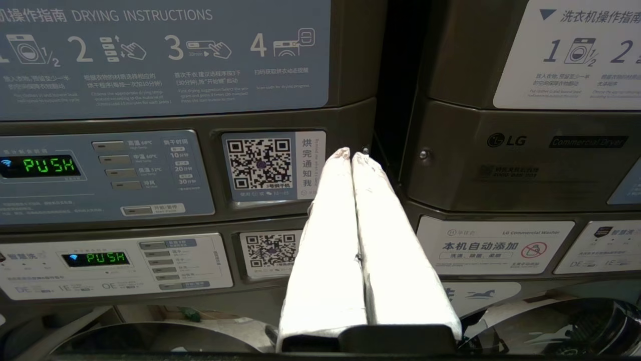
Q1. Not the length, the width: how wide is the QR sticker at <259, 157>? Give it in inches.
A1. In reality, the QR sticker at <259, 157> is 2.4 inches wide.

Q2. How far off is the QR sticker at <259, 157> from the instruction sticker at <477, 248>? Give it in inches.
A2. A string stretched from the instruction sticker at <477, 248> to the QR sticker at <259, 157> would measure 12.2 inches.

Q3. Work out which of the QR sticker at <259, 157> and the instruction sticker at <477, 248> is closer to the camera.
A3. Looking at the QR sticker at <259, 157> and the instruction sticker at <477, 248>, what sits nearer the lens is the QR sticker.

